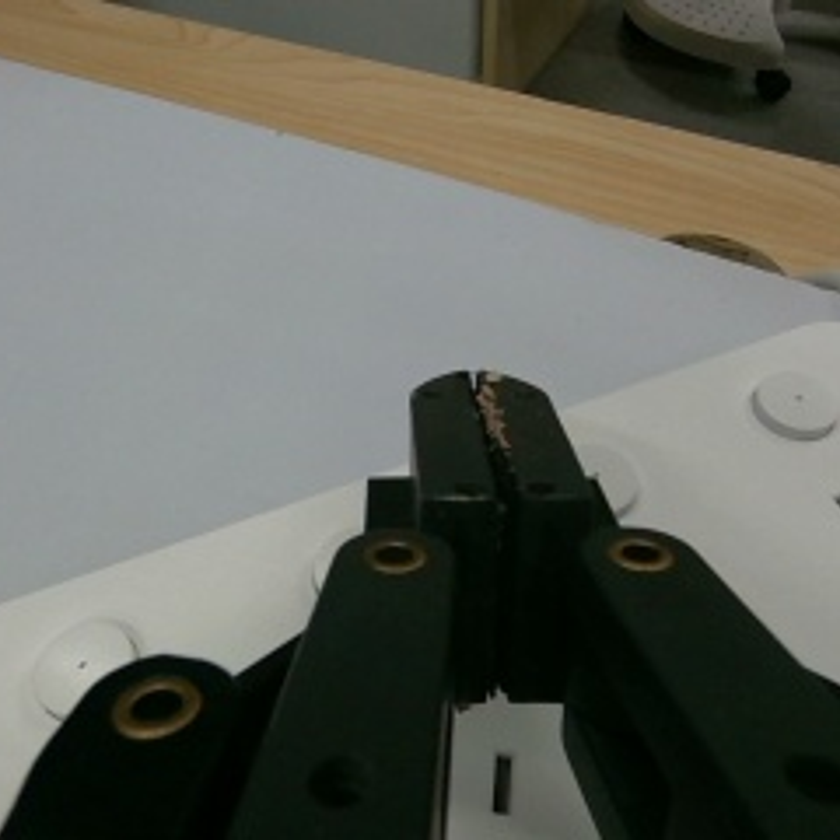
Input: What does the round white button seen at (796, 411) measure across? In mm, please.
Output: 15 mm.
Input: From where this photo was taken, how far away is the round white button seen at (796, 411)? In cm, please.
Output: 13.4 cm.
